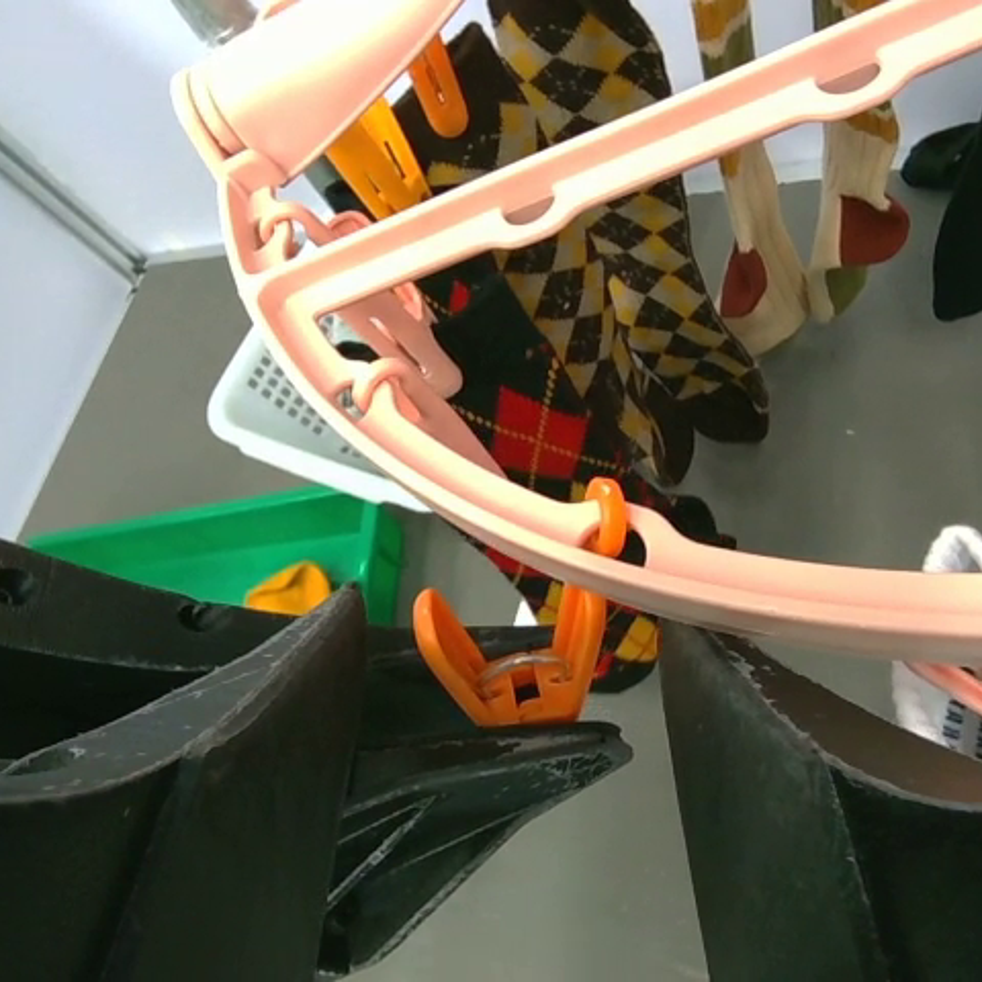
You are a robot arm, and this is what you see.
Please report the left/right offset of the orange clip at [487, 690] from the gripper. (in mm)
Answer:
left 5 mm
